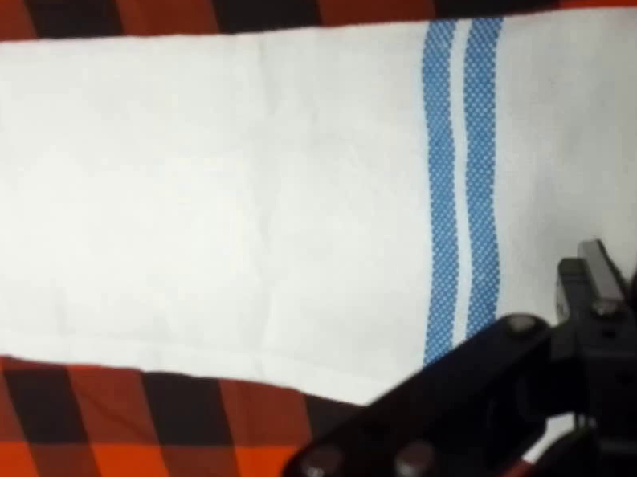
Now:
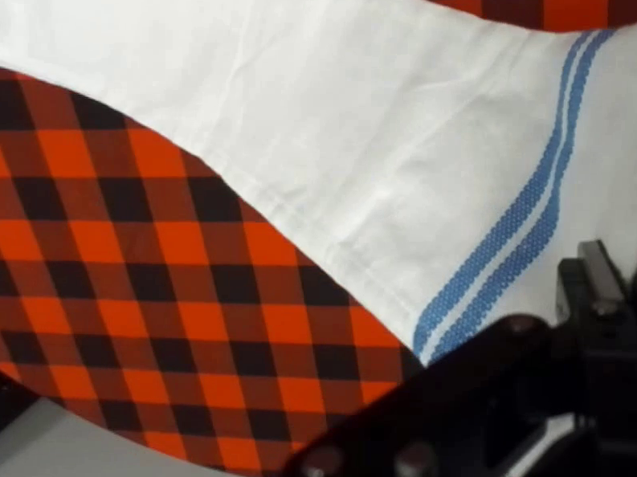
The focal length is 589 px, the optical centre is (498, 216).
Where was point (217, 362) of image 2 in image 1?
out of view
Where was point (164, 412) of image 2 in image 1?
out of view
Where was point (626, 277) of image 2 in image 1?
on the gripper
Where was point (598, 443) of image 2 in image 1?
on the gripper
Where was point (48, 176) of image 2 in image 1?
out of view
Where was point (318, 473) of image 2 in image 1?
on the gripper
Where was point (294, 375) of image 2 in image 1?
out of view
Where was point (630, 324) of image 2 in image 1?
on the gripper
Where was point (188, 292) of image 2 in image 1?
out of view
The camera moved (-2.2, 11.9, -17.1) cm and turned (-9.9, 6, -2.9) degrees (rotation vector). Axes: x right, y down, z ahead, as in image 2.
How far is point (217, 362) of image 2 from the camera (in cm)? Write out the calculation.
Match in image 1: out of view, so can't triangulate
Estimated depth ≈ 56.2 cm
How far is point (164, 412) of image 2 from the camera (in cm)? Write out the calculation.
Match in image 1: out of view, so can't triangulate
Estimated depth ≈ 60.2 cm
